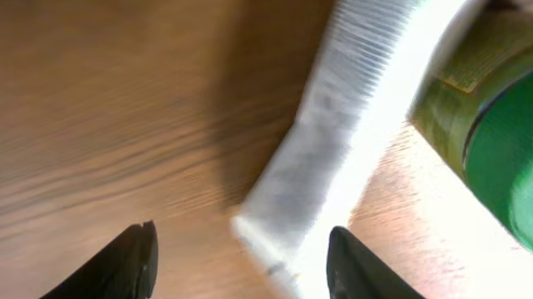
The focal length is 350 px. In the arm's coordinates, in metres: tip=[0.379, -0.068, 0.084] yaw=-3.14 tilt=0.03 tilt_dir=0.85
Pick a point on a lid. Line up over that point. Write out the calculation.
Lid: pixel (524, 146)
Spot straight below the gripper: (237, 104)
Offset right in the picture ≈ 0.082 m
Offset up in the picture ≈ 0.023 m, after correcting for the viewing angle (in raw pixels, the point is below the landing spot)
Picture right, in the arm's axes = (cos(yaw), sin(yaw)) = (cos(-3.14), sin(-3.14)) = (-1.000, -0.002)
Picture up, in the arm's axes = (-sin(yaw), cos(yaw)) = (0.002, -1.000)
Move = offset right · picture right + offset up · picture up = 0.082 · (-1.000, -0.002) + 0.023 · (0.002, -1.000) = (-0.082, -0.023) m
New position = tip + move = (0.379, -0.068) + (-0.082, -0.023) = (0.297, -0.091) m
Distance to move = √((-0.082)² + (-0.023)²) = 0.085 m
Already lined up (within 0.02 m)? 0.085 ≥ 0.02, so no
